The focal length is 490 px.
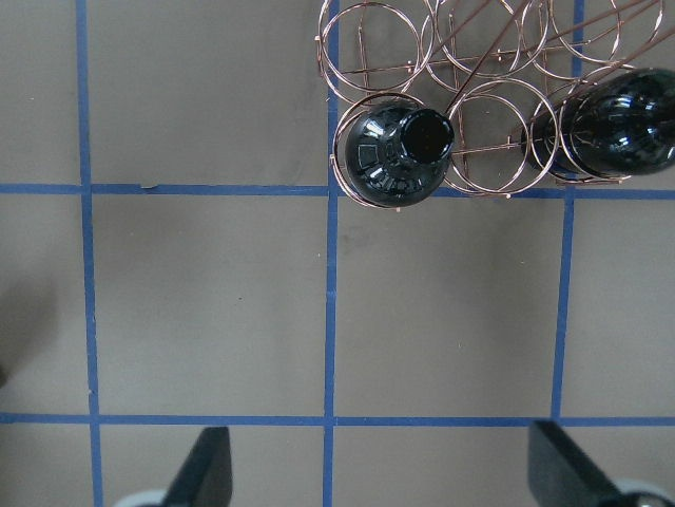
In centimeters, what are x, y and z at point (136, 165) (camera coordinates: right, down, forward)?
(-20.5, -8.4, 48.1)

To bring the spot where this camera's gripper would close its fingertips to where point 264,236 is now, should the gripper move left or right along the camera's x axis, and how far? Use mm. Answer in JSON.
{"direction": "left", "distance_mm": 91}

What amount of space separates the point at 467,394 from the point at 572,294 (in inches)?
5.87

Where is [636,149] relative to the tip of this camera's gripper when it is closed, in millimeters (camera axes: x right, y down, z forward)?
(181, -126, 159)

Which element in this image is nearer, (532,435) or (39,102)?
(532,435)

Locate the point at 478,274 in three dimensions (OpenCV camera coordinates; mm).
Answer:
(137, 24, 496)

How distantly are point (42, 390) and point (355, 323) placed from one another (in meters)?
0.33

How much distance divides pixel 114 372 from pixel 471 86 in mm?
464

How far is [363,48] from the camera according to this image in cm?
47.1

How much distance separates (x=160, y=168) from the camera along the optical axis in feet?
1.58

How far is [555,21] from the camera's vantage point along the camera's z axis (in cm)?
47.3

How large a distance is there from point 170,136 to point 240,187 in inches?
3.31

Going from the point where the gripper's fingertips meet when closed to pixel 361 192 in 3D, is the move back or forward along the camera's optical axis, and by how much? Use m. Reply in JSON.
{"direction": "forward", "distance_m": 0.184}

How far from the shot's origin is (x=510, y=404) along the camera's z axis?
0.51m

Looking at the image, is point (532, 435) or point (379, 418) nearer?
point (532, 435)

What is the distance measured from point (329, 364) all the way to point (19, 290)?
0.33 metres

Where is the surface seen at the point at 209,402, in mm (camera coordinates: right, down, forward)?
(-140, 159, 508)

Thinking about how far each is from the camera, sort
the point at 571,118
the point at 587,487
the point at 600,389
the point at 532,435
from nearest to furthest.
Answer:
the point at 587,487, the point at 532,435, the point at 571,118, the point at 600,389

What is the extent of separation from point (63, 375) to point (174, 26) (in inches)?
14.53

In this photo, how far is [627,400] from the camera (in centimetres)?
51.2

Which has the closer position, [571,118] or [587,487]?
[587,487]

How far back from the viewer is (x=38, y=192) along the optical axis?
483 millimetres

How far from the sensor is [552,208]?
48.9 centimetres

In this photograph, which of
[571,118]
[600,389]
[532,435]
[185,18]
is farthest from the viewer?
[600,389]

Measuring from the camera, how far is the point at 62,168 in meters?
0.48

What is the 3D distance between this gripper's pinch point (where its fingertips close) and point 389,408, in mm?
368

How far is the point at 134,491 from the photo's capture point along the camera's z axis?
51.9 centimetres
